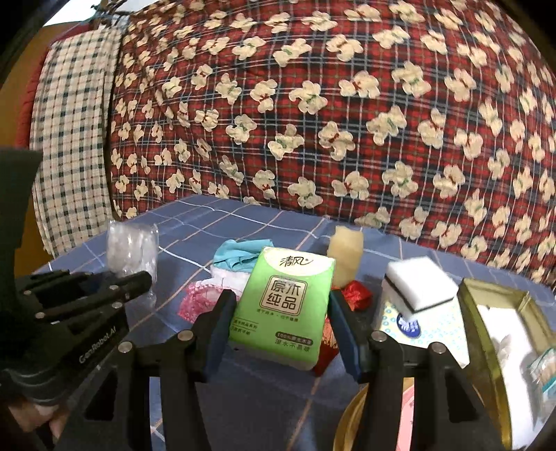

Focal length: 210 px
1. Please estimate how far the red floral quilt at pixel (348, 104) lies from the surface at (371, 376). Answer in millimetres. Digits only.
404
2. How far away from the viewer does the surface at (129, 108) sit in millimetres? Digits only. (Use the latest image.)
515
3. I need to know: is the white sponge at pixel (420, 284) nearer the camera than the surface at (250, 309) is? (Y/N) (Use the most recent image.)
N
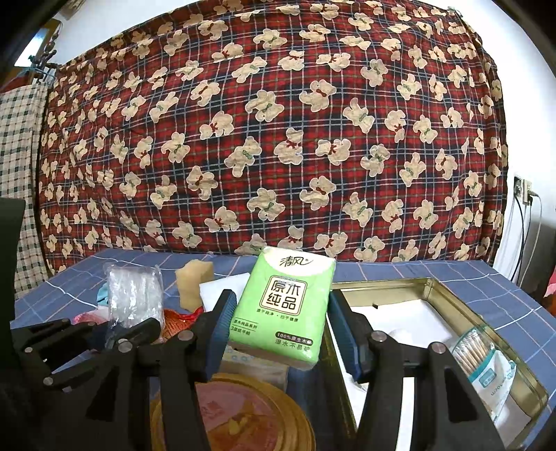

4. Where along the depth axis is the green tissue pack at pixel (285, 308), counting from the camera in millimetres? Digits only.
105
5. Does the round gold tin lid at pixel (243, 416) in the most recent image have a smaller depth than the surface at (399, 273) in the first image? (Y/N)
Y
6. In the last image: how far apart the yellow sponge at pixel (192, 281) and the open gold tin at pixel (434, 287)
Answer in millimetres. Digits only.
349
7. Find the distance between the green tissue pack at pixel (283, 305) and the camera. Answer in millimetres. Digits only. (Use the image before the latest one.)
107
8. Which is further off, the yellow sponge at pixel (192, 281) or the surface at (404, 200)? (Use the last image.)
surface at (404, 200)
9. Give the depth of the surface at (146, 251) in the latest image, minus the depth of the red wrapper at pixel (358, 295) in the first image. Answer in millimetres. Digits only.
271
